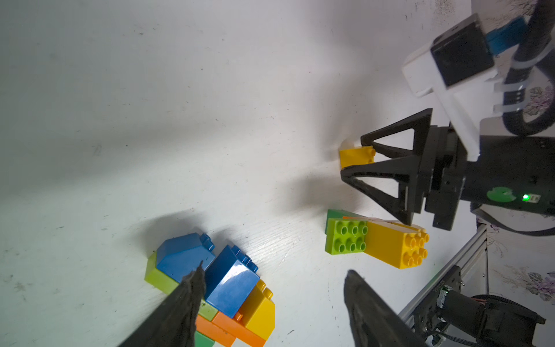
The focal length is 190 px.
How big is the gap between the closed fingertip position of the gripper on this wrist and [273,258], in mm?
134

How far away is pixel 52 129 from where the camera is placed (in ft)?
0.43

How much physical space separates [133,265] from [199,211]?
2.45 inches

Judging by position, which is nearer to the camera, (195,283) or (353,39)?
(195,283)

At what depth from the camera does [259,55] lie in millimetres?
201

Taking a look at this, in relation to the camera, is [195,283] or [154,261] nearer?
[195,283]

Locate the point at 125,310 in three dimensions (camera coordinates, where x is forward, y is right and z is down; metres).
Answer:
(0.157, -0.120, 0.105)

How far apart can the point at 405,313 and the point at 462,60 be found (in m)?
0.42

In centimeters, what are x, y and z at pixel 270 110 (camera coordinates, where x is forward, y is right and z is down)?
(21.1, -0.3, -6.2)

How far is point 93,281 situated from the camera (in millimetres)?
146

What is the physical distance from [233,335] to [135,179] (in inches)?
5.90

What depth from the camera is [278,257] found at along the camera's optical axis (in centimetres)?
22.6

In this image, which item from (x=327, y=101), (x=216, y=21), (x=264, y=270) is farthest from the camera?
(x=327, y=101)

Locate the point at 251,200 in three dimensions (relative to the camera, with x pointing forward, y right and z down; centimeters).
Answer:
(20.5, -2.3, 2.8)

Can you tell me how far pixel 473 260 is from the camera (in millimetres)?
535

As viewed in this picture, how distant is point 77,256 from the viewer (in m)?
0.14

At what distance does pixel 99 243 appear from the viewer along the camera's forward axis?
14.7 centimetres

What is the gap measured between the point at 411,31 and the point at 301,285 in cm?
43.0

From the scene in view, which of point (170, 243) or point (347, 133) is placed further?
point (347, 133)

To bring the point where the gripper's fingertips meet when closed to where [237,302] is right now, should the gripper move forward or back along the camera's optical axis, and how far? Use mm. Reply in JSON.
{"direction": "forward", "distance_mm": 75}

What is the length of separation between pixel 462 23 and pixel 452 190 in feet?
0.38

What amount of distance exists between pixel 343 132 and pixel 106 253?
0.28 meters

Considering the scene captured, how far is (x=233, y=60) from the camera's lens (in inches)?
7.42

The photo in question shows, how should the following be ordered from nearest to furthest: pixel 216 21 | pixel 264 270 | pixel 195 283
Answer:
pixel 195 283 < pixel 216 21 < pixel 264 270

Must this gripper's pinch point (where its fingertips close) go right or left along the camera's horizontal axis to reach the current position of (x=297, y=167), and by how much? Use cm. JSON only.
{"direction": "right", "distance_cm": 2.7}

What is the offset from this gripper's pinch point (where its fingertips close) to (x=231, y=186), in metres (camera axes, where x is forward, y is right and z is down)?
(0.098, -0.043, -0.036)

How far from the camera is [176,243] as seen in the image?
160 mm
